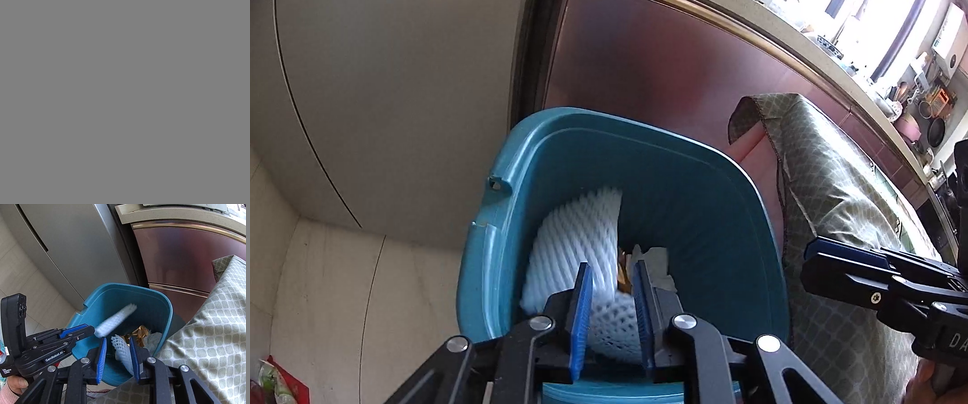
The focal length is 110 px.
(1) Say the depth of point (x=90, y=360).
[1] 5.2 inches
[2] 3.0 inches
[3] 15.2 inches
[4] 8.9 inches
Solution: 2
(2) Where along the depth axis is the brown cabinet at pixel (x=188, y=259), counting from the camera?
[1] 23.9 inches
[2] 14.2 inches
Solution: 2
(3) Find the depth of the teal trash bin at pixel (x=168, y=310).
[1] 1.6 inches
[2] 4.3 inches
[3] 2.6 inches
[4] 7.2 inches
Solution: 4
